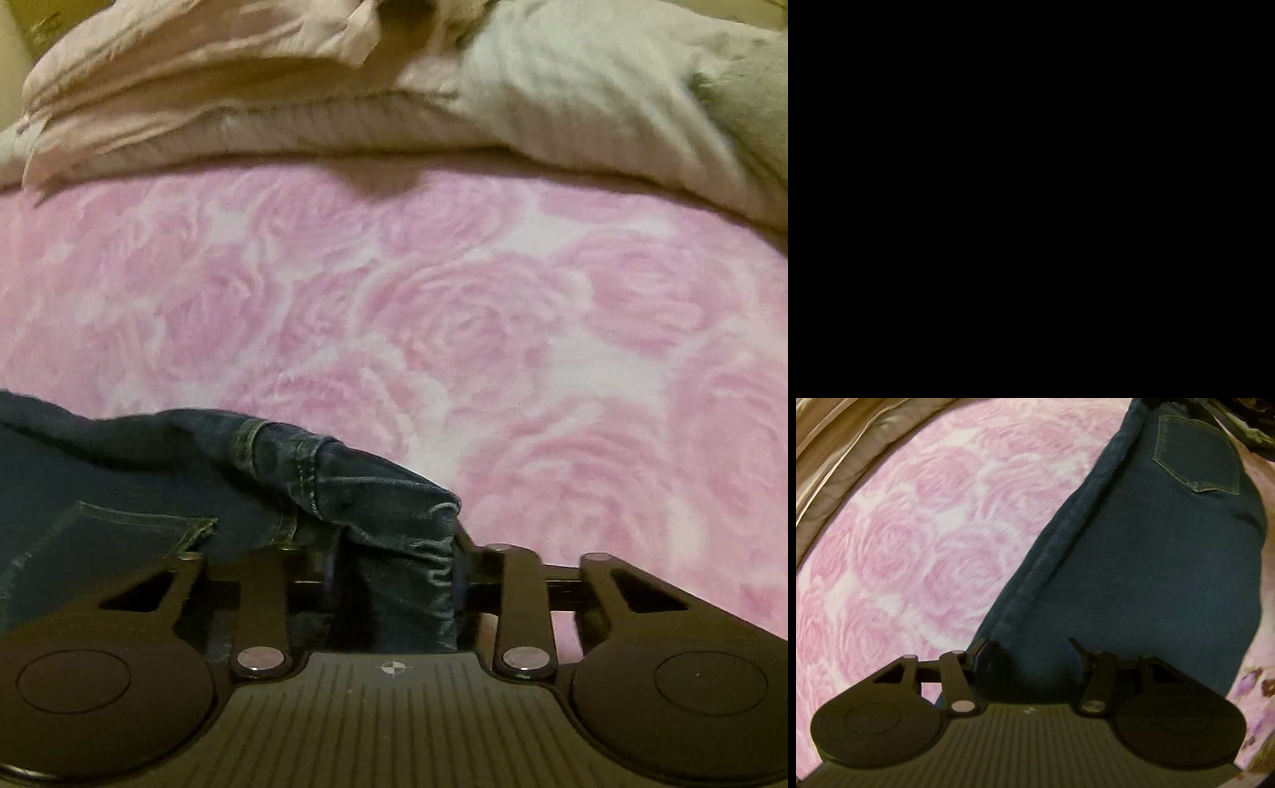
Q1. From where this photo was taken, how far away is the pink rose-print blanket at (922,542)? Measure in metres. No need to be exact. Digits only.
A1. 0.21

Q2. Range to the dark jeans at (1140,577)? Measure in metres. No need to be exact. Digits only.
A2. 0.17

Q3. Seen from the camera, which is farther off, pixel (1130,501) or pixel (1185,628)?
A3. pixel (1130,501)

Q4. Judging by depth only, is pixel (989,406) nearer to the viewer than pixel (958,563)? Write 1 for yes and 0 for no.
A4. 0

